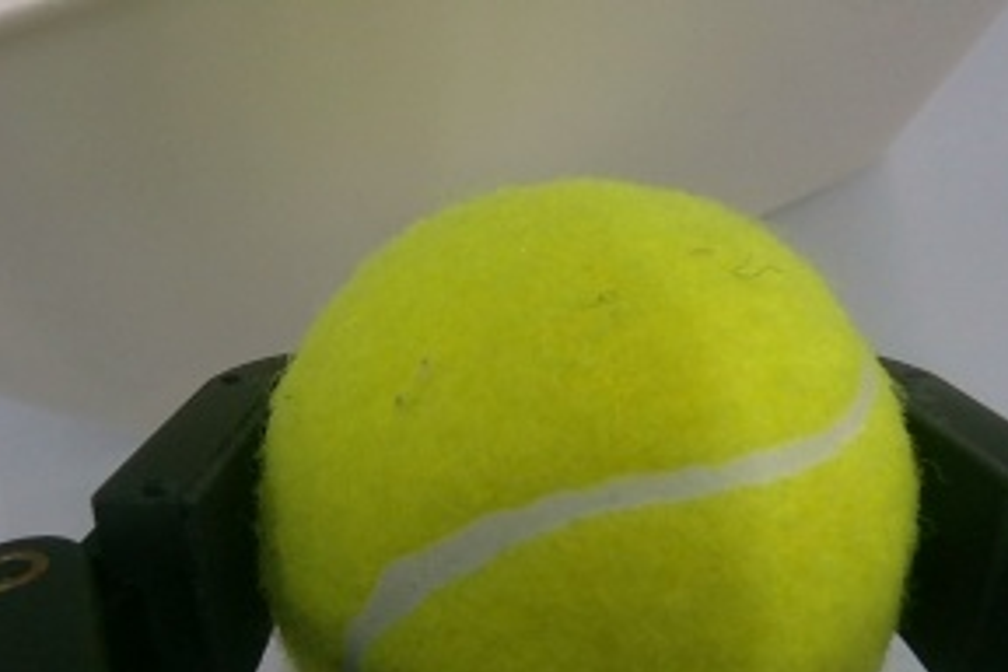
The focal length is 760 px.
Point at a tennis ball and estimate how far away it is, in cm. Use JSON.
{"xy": [589, 495], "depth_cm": 6.4}
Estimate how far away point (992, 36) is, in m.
0.22
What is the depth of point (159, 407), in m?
0.18
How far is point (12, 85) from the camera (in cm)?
7.5
